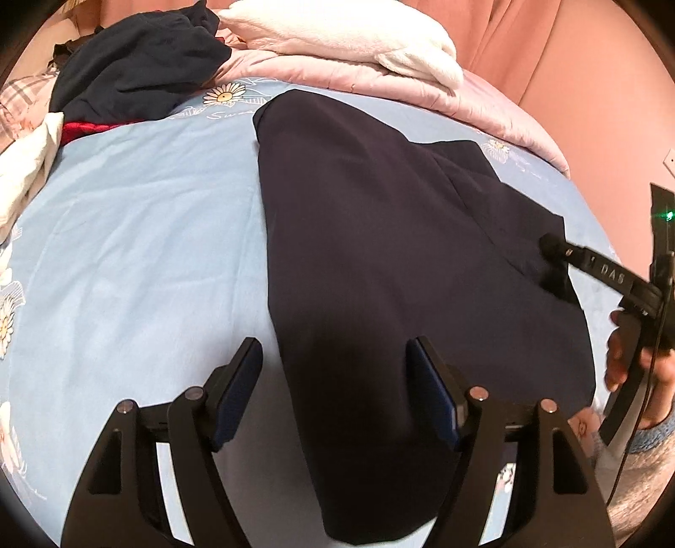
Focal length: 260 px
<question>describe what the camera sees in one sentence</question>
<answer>A dark garment is spread out on a bed with a blue floral sheet, with black gripper jaws in the foreground and a hand holding another black gripper device at the right.</answer>
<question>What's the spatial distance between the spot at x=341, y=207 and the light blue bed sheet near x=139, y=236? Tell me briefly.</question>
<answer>Close to 17.1 cm.</answer>
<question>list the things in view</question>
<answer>Dark garment, blue floral sheet, bunched dark cloth, white fluffy item, pink bedding, pink curtain, black gripper jaws, and a hand holding a black device.</answer>
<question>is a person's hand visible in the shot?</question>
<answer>Yes, on the right side.</answer>
